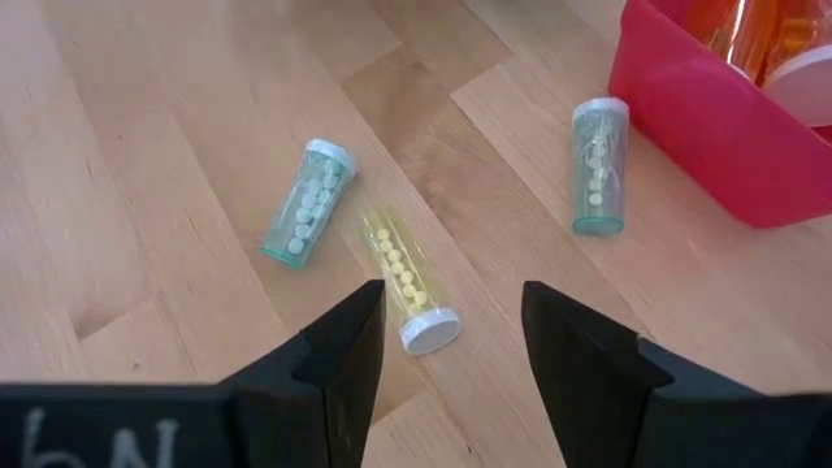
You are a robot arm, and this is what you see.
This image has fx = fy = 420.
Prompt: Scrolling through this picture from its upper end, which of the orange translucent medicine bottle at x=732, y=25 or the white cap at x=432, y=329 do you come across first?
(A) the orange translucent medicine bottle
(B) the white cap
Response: (A) the orange translucent medicine bottle

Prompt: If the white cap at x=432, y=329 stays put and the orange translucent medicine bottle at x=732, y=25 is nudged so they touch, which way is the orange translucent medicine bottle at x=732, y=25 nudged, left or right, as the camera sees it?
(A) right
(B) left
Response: (B) left

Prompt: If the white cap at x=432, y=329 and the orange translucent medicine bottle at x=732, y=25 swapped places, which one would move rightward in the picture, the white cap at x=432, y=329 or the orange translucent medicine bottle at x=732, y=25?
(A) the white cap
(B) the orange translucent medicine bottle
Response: (A) the white cap

